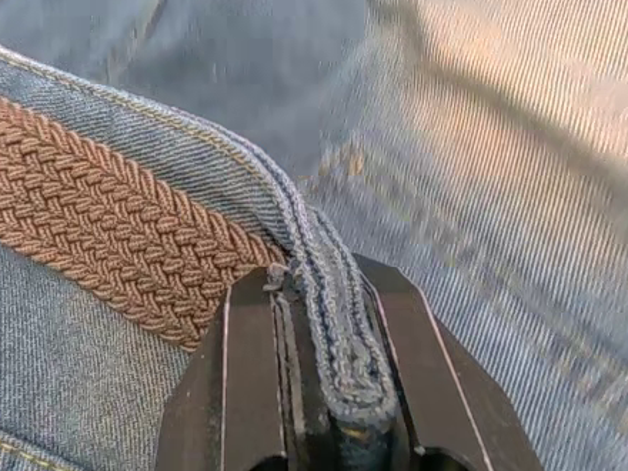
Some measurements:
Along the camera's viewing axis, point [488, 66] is 13.5 centimetres out.
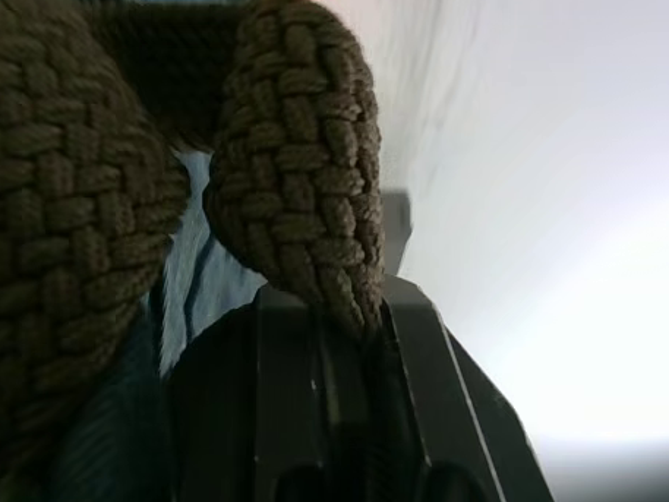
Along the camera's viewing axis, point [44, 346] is 5.9 centimetres out.
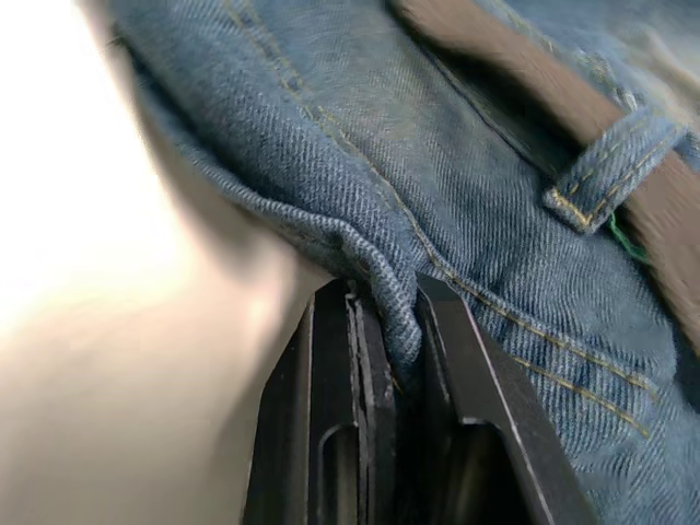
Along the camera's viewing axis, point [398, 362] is 7.0 centimetres out.
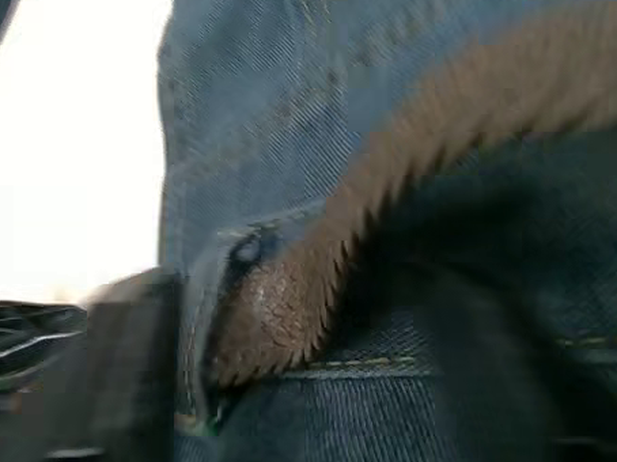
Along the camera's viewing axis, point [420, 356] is 9.5 centimetres out.
